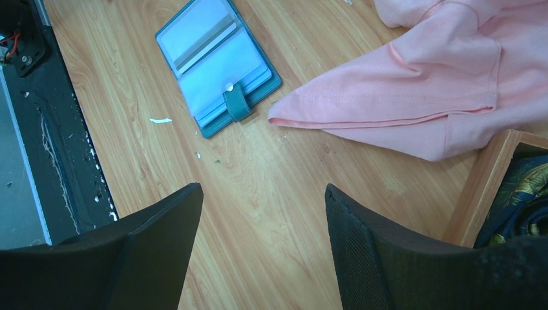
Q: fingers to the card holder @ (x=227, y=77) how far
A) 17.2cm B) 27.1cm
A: A) 17.2cm
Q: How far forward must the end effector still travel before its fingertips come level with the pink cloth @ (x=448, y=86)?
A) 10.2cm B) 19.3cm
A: A) 10.2cm
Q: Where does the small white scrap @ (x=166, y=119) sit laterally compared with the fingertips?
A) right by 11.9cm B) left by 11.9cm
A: B) left by 11.9cm
